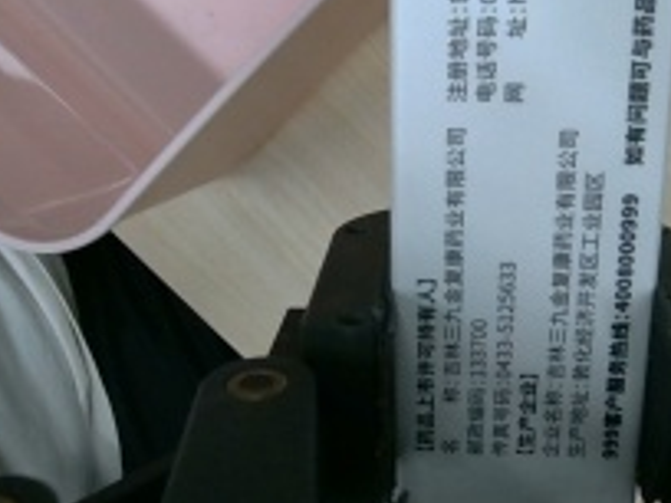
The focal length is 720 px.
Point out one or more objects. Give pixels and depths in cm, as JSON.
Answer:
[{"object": "pink bin", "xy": [54, 11], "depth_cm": 30.8}, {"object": "white printed box", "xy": [531, 159], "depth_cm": 7.6}]

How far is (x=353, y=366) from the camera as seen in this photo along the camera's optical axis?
0.074m

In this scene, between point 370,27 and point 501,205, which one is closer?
point 501,205

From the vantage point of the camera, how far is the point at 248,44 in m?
0.297

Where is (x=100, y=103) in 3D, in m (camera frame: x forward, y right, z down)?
(0.313, -0.097, -0.062)

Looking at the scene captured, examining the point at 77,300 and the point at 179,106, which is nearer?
the point at 179,106

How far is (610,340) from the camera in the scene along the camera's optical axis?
0.079 metres

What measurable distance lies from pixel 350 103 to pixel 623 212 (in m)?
0.229

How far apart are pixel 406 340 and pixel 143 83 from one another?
25.4 cm

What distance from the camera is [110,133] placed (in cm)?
31.3

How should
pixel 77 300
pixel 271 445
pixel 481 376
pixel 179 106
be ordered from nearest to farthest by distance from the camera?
pixel 271 445 < pixel 481 376 < pixel 179 106 < pixel 77 300

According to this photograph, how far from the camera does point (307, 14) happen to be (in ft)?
0.547

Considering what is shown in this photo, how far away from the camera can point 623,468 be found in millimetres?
81

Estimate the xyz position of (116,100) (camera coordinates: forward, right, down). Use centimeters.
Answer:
(31.1, -9.0, -6.4)

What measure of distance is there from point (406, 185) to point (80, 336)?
13.52 inches

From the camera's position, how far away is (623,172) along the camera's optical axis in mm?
75

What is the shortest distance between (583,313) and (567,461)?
18mm

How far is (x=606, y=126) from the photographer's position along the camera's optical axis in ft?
0.243
